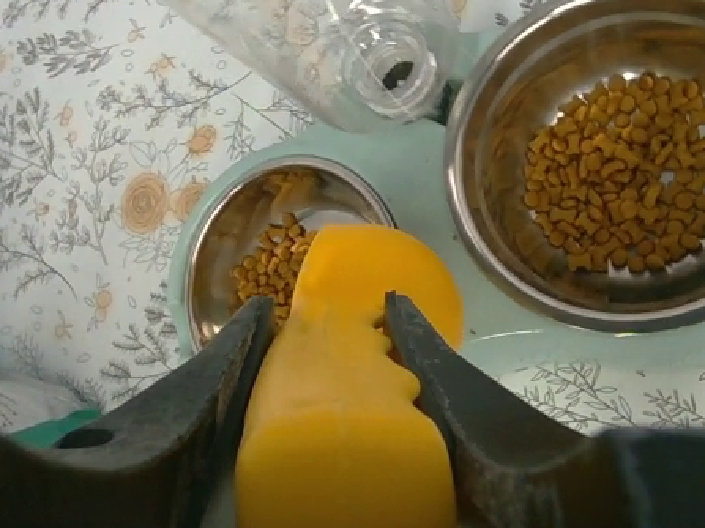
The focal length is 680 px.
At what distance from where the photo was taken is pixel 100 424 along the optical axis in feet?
0.27

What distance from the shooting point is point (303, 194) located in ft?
1.07

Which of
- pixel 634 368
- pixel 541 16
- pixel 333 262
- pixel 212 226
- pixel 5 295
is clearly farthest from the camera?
pixel 5 295

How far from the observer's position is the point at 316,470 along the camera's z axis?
0.09 meters

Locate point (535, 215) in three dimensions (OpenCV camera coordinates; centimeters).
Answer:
(7.8, -2.1, 29.5)

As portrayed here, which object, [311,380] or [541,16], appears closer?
[311,380]

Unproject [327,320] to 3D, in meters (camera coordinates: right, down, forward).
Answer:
(-0.005, 0.011, 0.140)

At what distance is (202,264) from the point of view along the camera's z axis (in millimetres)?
337

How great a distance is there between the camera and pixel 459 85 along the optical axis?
0.924 ft

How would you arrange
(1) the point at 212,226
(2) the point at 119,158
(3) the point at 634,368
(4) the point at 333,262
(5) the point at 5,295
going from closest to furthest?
(4) the point at 333,262, (3) the point at 634,368, (1) the point at 212,226, (2) the point at 119,158, (5) the point at 5,295

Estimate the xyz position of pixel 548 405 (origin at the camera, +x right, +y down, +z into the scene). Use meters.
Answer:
(0.084, 0.061, 0.300)

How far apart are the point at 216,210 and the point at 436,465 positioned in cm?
27.6

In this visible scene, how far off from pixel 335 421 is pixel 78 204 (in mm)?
410

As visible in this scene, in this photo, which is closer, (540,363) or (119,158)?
(540,363)

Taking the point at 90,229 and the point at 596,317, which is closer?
the point at 596,317

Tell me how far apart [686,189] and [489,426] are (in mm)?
229

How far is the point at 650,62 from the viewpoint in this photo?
0.908 ft

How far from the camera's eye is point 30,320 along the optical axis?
45.5cm

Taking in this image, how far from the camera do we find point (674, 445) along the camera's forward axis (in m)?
0.03

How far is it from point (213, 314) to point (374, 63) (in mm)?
146

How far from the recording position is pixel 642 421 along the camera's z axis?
0.928 feet

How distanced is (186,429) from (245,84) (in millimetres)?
349

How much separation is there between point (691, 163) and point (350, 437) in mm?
234
